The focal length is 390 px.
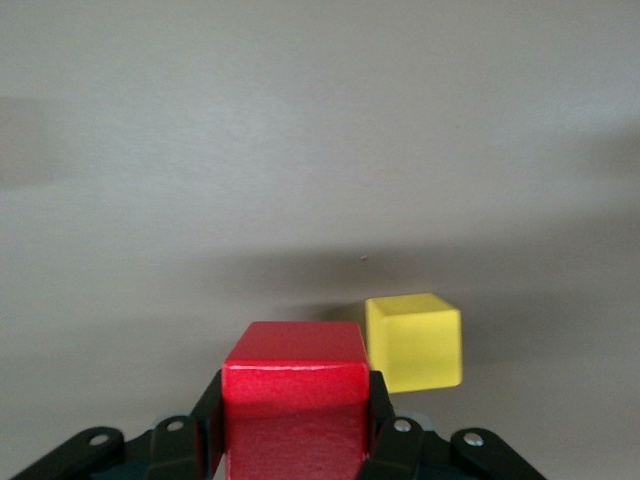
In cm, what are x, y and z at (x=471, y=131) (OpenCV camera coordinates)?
(10.5, -8.0, 27.3)

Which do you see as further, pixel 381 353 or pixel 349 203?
pixel 349 203

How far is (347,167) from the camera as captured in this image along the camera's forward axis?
268 millimetres

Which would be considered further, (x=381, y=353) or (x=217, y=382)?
(x=381, y=353)

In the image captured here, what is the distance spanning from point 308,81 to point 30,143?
0.604ft

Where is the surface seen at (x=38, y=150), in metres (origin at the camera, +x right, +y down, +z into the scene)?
(-0.184, -0.061, 0.248)

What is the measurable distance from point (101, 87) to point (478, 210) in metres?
0.268

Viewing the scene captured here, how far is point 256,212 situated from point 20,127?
0.518 feet

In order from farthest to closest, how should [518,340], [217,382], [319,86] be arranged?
[518,340], [319,86], [217,382]

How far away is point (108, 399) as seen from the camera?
27.1 cm

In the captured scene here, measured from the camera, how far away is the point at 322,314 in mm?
279

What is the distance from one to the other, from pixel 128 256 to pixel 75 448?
0.585ft

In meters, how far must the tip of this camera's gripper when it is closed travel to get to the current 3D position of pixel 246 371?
0.043

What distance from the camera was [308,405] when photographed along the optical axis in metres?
0.130

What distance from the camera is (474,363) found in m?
0.294

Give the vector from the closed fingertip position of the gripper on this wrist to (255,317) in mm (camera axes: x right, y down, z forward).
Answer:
(-37, -11, 110)

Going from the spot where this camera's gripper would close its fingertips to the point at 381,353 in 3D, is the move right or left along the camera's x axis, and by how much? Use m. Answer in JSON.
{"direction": "right", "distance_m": 0.046}

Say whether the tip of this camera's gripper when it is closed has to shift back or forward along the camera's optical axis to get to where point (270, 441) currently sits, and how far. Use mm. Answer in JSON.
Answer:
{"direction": "back", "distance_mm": 33}

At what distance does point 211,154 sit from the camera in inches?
10.17

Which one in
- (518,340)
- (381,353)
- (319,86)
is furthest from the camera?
(518,340)

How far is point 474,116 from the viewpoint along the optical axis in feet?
0.892

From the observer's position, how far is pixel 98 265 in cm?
26.0

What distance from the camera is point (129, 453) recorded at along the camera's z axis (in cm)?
10.8

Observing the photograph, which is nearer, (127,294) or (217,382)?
(217,382)

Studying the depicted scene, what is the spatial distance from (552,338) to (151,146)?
1.064 ft

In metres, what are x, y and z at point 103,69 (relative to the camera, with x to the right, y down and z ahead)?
(-0.141, -0.112, 0.246)

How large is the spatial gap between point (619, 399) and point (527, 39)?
28.7 cm
